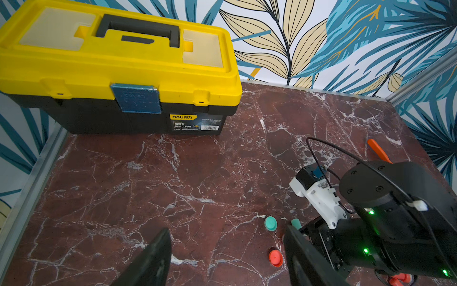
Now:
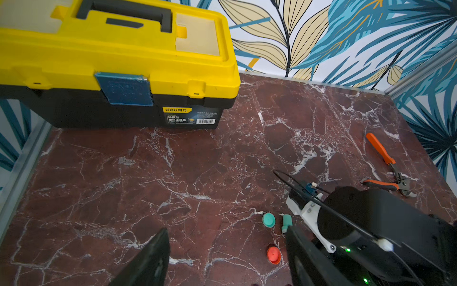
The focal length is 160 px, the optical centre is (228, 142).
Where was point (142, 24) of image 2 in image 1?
[153, 40]
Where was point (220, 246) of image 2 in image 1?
[223, 248]
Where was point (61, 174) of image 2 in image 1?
[75, 177]
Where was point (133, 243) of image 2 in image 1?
[140, 244]
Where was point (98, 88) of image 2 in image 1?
[113, 97]
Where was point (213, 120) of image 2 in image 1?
[216, 127]
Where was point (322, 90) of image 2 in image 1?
[323, 97]
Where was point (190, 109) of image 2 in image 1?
[195, 116]
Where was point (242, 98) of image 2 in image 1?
[245, 105]
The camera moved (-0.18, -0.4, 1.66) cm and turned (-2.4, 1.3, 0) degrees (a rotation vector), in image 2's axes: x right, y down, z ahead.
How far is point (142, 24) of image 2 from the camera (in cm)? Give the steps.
Same point in image 1: (153, 40)
Lens distortion: small, but non-square pixels can throw off triangulation
Depth by eye ≈ 24.7 cm
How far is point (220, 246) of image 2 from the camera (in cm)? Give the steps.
Same point in image 1: (223, 248)
Lens distortion: small, but non-square pixels can throw off triangulation
Depth by eye ≈ 29.9 cm
